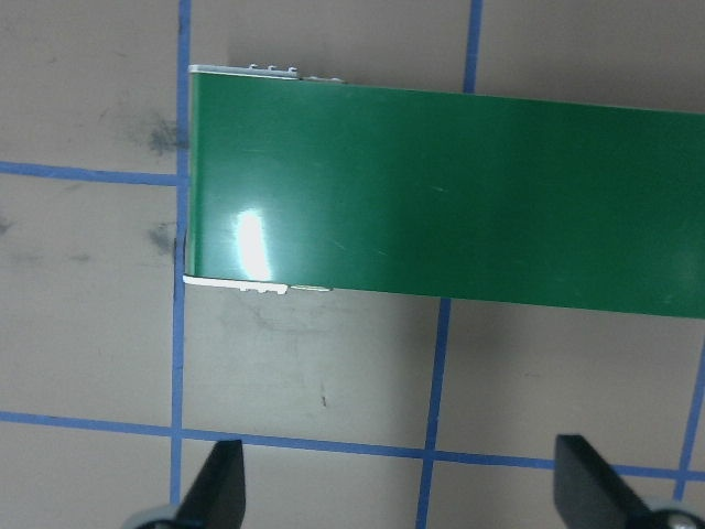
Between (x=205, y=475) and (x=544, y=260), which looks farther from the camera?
(x=544, y=260)

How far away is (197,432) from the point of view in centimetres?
48.5

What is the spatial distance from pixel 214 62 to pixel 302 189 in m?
0.15

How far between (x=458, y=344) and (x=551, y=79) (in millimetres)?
242

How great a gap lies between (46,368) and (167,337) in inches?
4.81

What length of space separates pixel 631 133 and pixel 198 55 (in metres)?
0.35

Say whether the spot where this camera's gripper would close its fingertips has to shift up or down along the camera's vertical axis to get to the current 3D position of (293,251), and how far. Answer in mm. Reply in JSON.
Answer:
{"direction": "up", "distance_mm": 67}

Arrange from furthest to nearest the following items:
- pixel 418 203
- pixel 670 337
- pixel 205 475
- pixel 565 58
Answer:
pixel 670 337
pixel 565 58
pixel 418 203
pixel 205 475

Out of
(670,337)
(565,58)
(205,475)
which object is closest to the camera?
(205,475)

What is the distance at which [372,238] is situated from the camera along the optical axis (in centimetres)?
38.2

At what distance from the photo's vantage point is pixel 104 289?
0.47 m

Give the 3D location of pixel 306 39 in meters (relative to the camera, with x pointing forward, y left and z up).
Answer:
(0.429, 0.043, 0.189)

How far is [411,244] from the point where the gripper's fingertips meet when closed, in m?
0.23

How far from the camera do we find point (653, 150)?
36.9 cm

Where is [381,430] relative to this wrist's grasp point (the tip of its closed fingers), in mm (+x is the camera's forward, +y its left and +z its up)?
(320, -11, -99)

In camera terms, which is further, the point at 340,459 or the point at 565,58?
the point at 340,459

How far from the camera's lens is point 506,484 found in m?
0.49

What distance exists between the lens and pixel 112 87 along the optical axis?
438 mm

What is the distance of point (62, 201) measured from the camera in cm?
45.4

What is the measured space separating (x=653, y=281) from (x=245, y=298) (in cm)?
33.5

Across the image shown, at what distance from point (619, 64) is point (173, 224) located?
1.335ft

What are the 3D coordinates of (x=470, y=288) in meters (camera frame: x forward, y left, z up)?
(0.384, -0.086, -0.018)

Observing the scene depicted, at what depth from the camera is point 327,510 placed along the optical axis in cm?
49.5

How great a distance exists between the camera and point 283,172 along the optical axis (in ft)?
1.24

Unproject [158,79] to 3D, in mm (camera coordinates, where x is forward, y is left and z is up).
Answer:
(436, 171, 158)

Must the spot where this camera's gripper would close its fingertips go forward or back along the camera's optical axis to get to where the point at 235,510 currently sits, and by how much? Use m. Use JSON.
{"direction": "back", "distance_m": 0.025}

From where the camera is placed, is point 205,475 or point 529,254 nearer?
point 205,475
